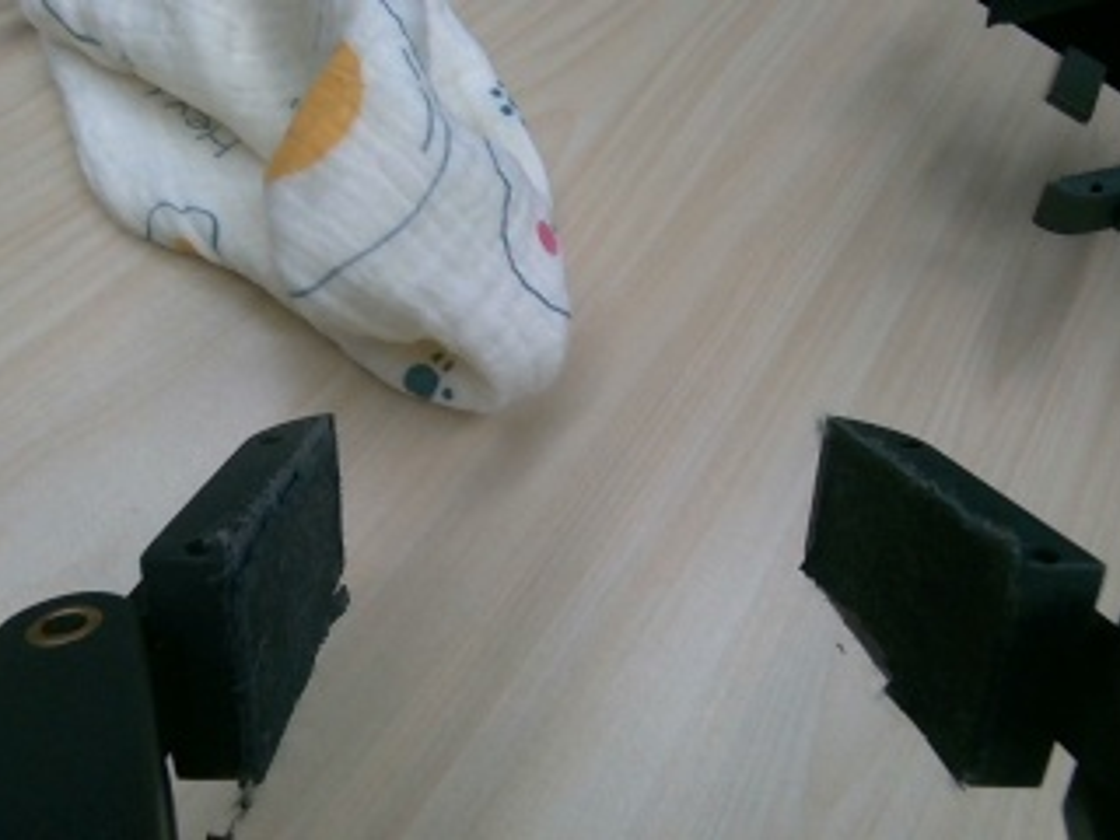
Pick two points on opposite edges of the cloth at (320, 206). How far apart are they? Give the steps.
Real size ≈ 11.8 cm
Opposite edges: (106, 206), (551, 206)
Size in the image = 551 - 106 = 445 px
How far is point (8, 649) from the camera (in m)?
0.063
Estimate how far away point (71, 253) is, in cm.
19.9
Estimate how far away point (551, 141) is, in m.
0.256
